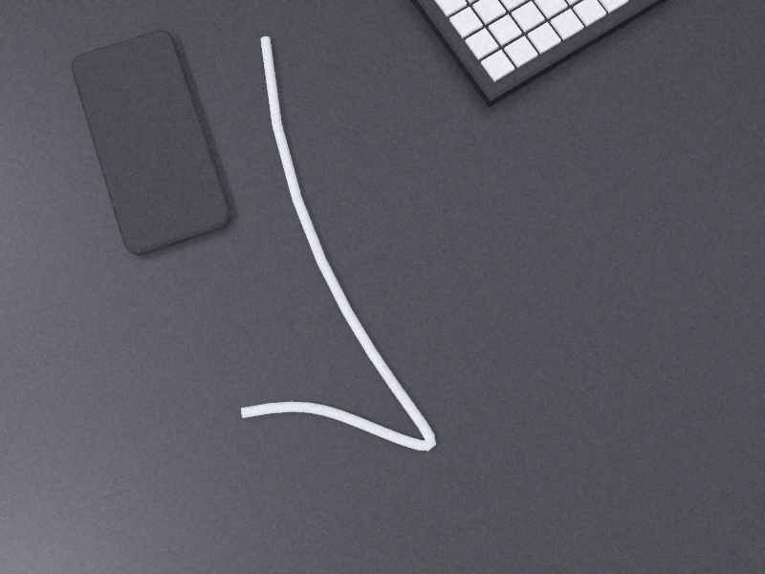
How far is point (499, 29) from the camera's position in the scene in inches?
24.96

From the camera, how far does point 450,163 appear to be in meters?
0.629

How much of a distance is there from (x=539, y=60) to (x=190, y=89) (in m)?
0.236

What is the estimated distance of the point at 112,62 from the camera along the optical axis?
63.5 cm

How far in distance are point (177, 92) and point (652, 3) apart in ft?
1.082

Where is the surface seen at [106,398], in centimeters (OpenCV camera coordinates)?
(-17.3, 7.0, 58.8)

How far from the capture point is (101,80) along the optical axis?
24.87 inches

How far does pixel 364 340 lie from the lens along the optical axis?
592mm

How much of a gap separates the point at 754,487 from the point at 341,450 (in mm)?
256

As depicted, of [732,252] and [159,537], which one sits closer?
[159,537]

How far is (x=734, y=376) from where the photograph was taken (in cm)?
59.5

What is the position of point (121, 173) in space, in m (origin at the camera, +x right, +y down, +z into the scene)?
(-0.171, -0.074, 0.616)

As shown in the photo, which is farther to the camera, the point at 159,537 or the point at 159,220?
the point at 159,220

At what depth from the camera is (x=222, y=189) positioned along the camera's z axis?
24.20 inches

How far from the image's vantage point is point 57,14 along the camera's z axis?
65.3 centimetres

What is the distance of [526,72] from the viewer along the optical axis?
63.0cm

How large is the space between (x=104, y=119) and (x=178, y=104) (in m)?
0.049

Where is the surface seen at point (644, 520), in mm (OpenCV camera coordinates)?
(160, 143, 573)

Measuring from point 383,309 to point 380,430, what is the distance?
0.078 metres

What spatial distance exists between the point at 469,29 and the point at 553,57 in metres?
0.060
